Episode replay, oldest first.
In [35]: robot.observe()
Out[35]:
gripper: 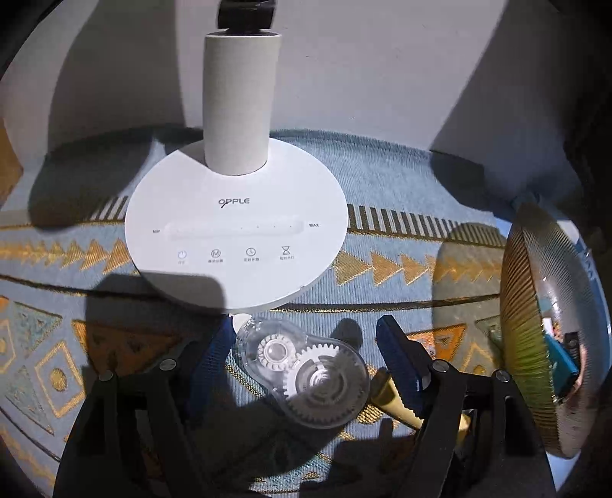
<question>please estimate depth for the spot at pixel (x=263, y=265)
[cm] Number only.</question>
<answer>12.7</answer>
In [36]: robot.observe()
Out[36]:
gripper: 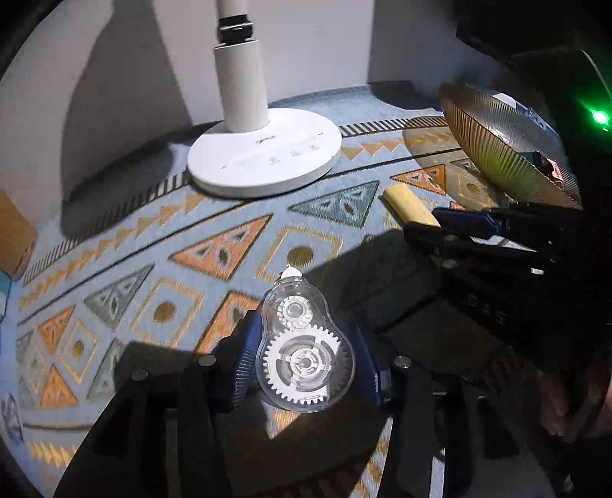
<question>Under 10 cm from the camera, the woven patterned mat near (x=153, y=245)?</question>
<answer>no</answer>
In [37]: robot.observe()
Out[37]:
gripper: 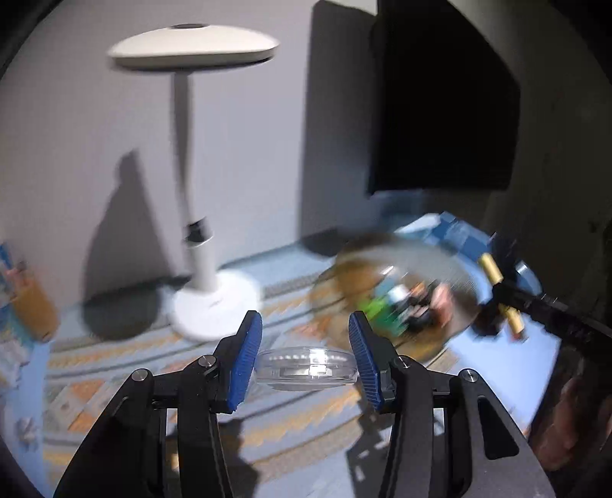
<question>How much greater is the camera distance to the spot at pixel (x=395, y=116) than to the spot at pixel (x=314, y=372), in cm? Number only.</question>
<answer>23.9</answer>
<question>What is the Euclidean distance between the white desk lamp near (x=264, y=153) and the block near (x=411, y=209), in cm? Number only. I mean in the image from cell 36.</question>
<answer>13.4</answer>
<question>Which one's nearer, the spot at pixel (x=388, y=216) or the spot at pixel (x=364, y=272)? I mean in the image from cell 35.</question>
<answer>spot at pixel (x=364, y=272)</answer>
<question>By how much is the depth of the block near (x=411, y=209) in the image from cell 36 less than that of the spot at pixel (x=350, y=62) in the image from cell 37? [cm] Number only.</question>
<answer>18.0</answer>
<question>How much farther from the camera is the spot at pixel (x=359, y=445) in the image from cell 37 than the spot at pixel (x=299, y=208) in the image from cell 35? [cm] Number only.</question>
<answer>5.4</answer>
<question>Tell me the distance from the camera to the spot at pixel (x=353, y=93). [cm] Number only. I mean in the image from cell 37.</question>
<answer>38.7</answer>
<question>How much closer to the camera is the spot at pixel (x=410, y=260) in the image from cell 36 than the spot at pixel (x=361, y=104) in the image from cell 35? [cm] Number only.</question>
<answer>3.6</answer>
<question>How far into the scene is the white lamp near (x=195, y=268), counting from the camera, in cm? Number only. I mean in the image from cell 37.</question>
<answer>35.6</answer>
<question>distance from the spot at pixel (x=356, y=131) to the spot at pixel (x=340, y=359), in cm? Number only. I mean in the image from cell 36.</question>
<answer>24.8</answer>
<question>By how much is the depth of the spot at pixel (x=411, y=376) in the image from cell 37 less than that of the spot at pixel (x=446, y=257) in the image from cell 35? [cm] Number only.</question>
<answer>12.0</answer>
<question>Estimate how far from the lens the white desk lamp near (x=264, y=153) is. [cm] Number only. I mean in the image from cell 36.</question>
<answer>19.5</answer>
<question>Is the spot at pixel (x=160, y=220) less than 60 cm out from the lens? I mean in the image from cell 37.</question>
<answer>yes</answer>
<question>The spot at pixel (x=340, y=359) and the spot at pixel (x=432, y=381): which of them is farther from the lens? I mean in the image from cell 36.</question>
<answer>spot at pixel (x=340, y=359)</answer>
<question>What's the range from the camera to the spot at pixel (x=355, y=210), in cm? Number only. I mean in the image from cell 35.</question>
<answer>18.7</answer>
